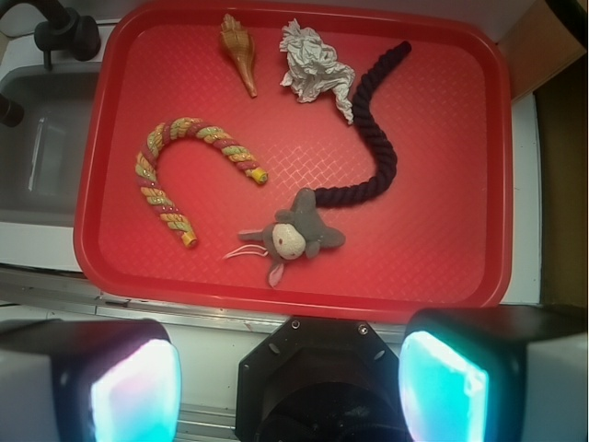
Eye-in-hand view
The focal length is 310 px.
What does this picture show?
A red tray holding a few small items, including a shell, crumpled paper, two rope-like pieces and a soft toy, is seen from above with a gripper at the bottom of the view.
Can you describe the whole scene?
A red tray with rounded corners sits on a light surface beside a grey sink with a dark faucet. Spread out on the tray are a pointed shell, a wad of crumpled paper, a dark twisted rope, a curved multicoloured rope-like piece and a grey plush animal. Parts of a black gripper with glowing bluish tips show along the bottom edge.
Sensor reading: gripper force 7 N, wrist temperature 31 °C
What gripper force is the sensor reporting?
The gripper force is 7 N.
distance camera the paper wad @ [316, 66]
Use millimeters. Leave out the unit.
249
For this image, determine the depth of the shell @ [239, 51]. Use millimeters. Leave out the unit.
261
Camera-to-pixel [294, 180] range, in millimeters? Leave out the unit.
264
